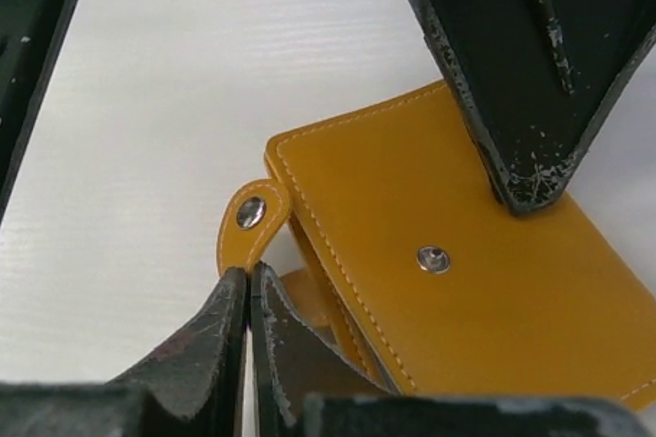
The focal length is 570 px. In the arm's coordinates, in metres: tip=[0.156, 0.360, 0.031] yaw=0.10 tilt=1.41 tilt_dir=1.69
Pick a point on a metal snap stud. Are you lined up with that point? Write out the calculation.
Metal snap stud: pixel (251, 214)
Where the gripper would land if lowered straight down: (264, 312)
Offset right in the image ≈ 0.000 m
Offset up in the image ≈ 0.019 m
Image right, in the arm's axes = (cos(yaw), sin(yaw)) = (cos(0.10), sin(0.10)) = (0.995, 0.100)
Image up, in the arm's axes = (-sin(yaw), cos(yaw)) = (-0.100, 0.995)
Move = offset right × image right + offset up × image up = 0.000 × (0.995, 0.100) + 0.019 × (-0.100, 0.995) = (-0.002, 0.019) m
Goal = tip + move = (0.156, 0.360) + (-0.002, 0.019) = (0.154, 0.379) m
Distance to move = √((-0.002)² + 0.019²) = 0.019 m
Lined up (within 0.02 m)? 0.019 < 0.02, so yes
